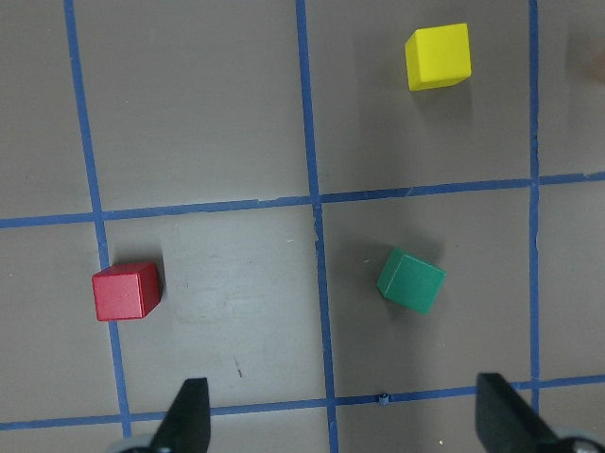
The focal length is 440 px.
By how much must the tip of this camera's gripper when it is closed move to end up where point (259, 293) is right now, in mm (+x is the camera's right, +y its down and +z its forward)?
(-63, 16, 331)

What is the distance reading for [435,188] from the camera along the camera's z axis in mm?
479

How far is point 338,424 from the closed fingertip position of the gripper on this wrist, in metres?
0.394

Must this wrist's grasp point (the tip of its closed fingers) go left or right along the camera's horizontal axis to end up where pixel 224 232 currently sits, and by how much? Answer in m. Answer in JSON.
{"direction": "left", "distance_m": 0.101}

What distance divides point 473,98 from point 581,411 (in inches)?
15.29

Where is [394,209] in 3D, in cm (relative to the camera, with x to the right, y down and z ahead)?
(9.8, -2.1, 48.1)

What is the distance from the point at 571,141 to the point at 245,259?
1.241ft

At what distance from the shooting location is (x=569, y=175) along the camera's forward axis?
480mm

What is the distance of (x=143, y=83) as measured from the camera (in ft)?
1.507

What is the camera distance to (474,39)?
0.459 meters

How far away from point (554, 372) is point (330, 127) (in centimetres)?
38.4

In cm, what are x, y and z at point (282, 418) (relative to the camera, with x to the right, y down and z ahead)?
(-2.7, 22.2, 51.1)

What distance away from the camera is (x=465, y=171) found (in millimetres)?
477

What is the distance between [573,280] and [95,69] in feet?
1.873

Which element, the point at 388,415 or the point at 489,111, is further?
the point at 388,415

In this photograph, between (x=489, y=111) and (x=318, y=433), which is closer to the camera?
(x=489, y=111)

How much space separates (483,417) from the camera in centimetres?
13.9

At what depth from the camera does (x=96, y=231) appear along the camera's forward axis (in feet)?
1.574

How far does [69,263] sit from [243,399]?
24.8 cm

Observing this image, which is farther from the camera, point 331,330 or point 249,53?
point 331,330

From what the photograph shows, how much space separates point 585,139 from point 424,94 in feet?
0.601

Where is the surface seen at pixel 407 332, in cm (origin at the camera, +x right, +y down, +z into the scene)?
(11.7, 11.9, 50.0)

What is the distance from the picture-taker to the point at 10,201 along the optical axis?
473 millimetres

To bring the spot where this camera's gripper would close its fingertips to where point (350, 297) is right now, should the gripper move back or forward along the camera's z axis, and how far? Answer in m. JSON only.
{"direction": "forward", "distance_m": 0.333}

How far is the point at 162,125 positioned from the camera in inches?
18.32
